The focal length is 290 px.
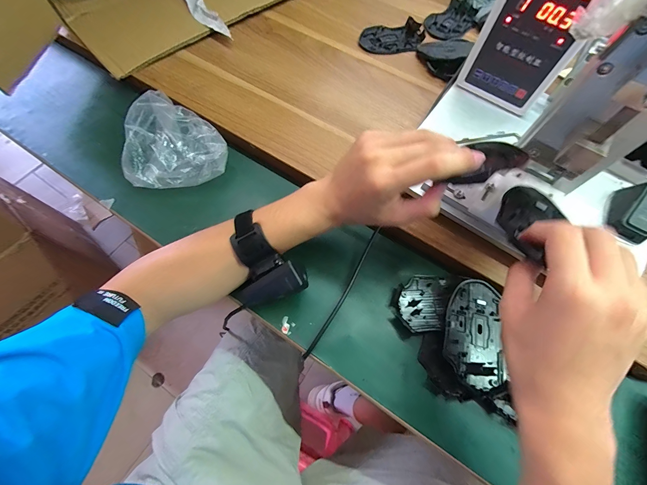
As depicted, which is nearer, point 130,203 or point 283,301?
point 283,301

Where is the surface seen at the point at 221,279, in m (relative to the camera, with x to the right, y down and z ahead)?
(-0.111, 0.040, 0.313)

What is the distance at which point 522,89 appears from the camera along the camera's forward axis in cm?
38.4

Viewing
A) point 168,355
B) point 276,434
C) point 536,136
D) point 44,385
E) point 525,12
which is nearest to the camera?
point 44,385

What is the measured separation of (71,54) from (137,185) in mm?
322

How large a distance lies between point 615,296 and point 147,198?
0.48m

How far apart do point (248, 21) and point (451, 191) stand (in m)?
0.46

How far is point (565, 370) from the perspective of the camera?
18.5 cm

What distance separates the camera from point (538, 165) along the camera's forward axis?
313mm

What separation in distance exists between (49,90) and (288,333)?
0.54 metres

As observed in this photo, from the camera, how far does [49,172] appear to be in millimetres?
1240

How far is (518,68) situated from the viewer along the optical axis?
37.0 cm

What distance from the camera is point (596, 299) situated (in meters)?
0.18

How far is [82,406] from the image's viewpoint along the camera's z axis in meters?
0.23

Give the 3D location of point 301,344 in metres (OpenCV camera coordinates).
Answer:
(-0.025, 0.116, 0.328)

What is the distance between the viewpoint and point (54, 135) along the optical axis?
1.404 ft

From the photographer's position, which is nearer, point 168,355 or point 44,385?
point 44,385

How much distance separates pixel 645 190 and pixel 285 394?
56.4cm

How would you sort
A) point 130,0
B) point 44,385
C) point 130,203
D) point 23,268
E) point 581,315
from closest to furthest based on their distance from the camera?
point 581,315
point 44,385
point 130,203
point 130,0
point 23,268

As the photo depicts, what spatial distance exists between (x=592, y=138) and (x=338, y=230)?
255 millimetres

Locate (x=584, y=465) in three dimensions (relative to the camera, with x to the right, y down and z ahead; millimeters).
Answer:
(168, 143, 185)

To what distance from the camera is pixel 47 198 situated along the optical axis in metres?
1.22

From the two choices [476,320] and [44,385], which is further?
[476,320]
